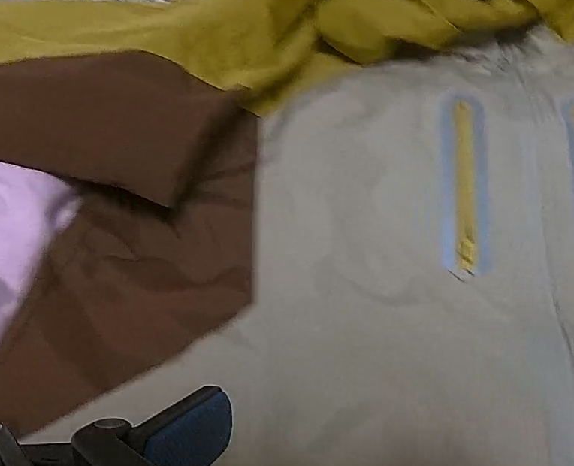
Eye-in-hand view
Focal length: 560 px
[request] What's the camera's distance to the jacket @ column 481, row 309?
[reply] 29.9 cm
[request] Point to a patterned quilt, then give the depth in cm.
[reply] I can't see the patterned quilt here.
